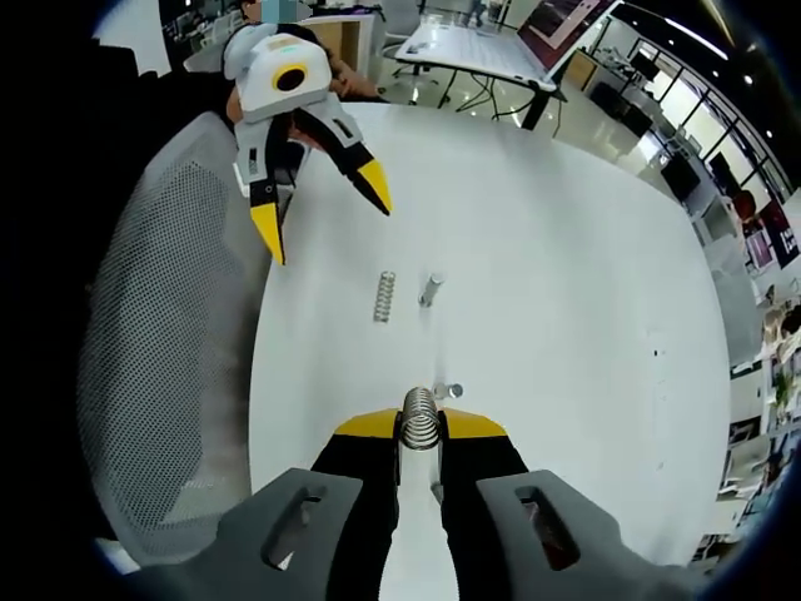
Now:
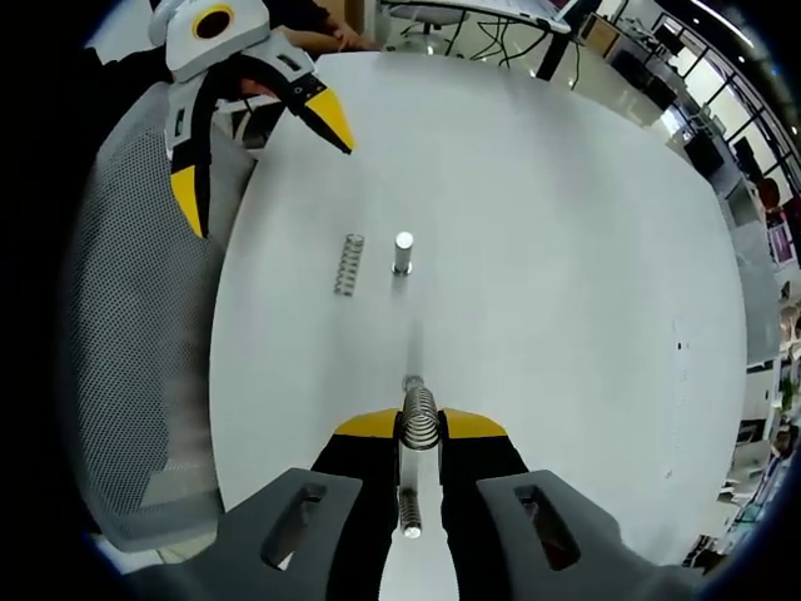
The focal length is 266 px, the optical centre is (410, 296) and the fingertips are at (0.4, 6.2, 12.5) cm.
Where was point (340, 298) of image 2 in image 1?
[378, 324]
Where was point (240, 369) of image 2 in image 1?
[286, 388]
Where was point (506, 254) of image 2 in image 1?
[506, 287]
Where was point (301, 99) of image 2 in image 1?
[353, 164]
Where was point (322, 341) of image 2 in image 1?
[364, 360]
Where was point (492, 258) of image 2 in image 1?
[495, 290]
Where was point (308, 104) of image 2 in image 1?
[360, 170]
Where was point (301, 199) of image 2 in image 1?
[337, 238]
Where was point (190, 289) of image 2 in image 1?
[231, 315]
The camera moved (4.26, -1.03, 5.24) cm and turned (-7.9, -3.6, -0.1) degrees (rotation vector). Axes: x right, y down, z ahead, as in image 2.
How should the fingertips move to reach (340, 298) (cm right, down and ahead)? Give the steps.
Match in image 1: (378, 324)
Lens distortion: small
With the camera's turn undone = (378, 324) rotated by (7.9, 3.6, 0.1) degrees = (395, 287)
Parallax in x = 395 - 340 = 55 px
Pixels from centre = 395 - 410 = -15 px
Depth = (focal length · move right - pixels from centre · move ahead) / parallax = (266 · 4.26 - (-15) · 5.24) / 55 = (1133.16 - (-78.6)) / 55 = 1211.76 / 55 = 22.0 cm
Right of the camera ≈ -6.0 cm
Down from the camera ≈ 0.1 cm
From the fingertips = (right, down, depth) - fingertips = (-6.0, 0.1, 22.0) - (0.4, 6.2, 12.5) = (-6.4, -6.1, 9.5) cm
Between the fingers? no
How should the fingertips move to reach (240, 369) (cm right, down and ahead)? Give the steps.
Match in image 1: (286, 388)
Lens distortion: too large to triangulate
Depth ≈ 19.5 cm
Right of the camera ≈ -15.2 cm
Down from the camera ≈ 6.6 cm
From the fingertips = (right, down, depth) - fingertips = (-15.2, 6.6, 19.5) - (0.4, 6.2, 12.5) = (-15.6, 0.4, 7.0) cm
Between the fingers? no
